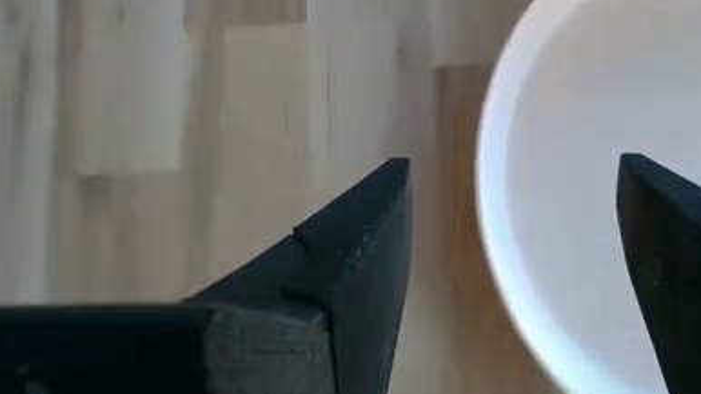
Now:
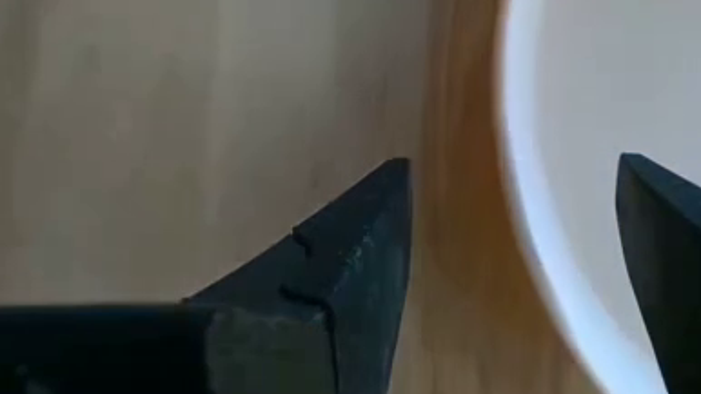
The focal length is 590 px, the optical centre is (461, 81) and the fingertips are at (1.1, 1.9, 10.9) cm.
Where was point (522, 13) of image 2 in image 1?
[492, 132]
